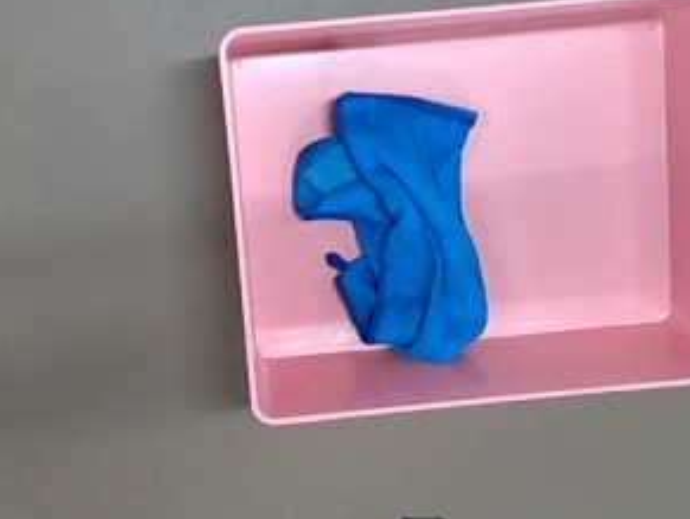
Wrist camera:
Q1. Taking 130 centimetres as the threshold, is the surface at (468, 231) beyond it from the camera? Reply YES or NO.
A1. NO

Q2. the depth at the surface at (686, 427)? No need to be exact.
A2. 72 centimetres

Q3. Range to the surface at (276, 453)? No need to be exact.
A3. 68 centimetres

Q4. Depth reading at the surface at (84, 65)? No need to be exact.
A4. 60 centimetres

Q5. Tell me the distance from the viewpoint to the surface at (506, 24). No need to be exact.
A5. 63 centimetres

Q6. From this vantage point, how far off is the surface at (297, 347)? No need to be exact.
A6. 66 centimetres

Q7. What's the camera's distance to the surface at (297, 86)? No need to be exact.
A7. 63 centimetres

